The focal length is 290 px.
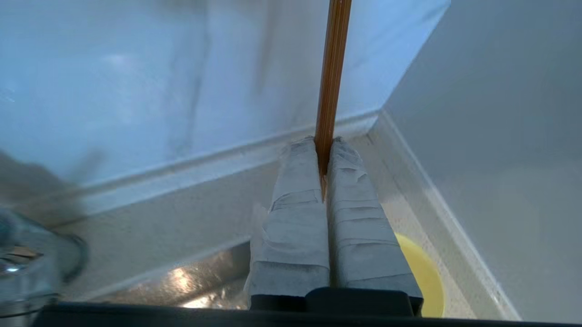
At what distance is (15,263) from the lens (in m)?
0.205

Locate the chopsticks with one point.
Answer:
(333, 76)
